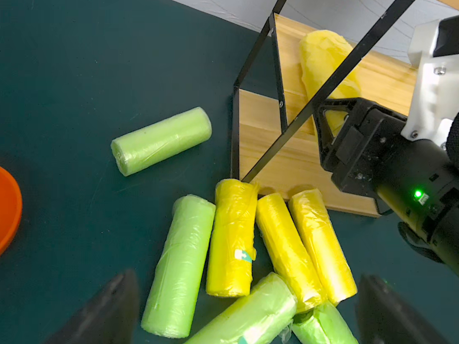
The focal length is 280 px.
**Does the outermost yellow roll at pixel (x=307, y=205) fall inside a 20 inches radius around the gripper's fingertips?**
Yep.

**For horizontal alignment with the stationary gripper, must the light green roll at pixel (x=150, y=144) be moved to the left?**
Nope.

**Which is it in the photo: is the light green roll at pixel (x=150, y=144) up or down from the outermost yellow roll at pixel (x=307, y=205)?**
Up.

